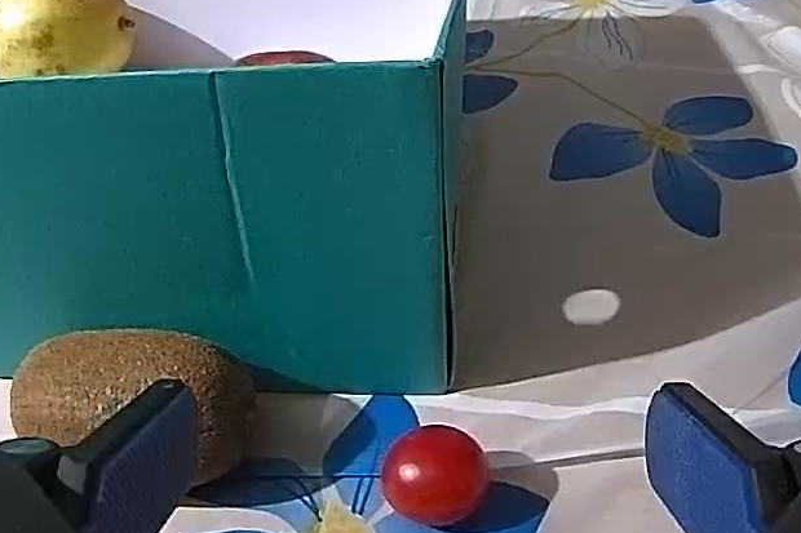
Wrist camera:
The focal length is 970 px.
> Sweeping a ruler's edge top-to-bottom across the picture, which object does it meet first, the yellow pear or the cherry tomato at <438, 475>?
the yellow pear
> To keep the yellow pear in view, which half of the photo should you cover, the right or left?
right
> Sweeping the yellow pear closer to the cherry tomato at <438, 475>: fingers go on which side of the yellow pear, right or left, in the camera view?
left
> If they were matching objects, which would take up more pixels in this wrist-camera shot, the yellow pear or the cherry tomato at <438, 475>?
the cherry tomato
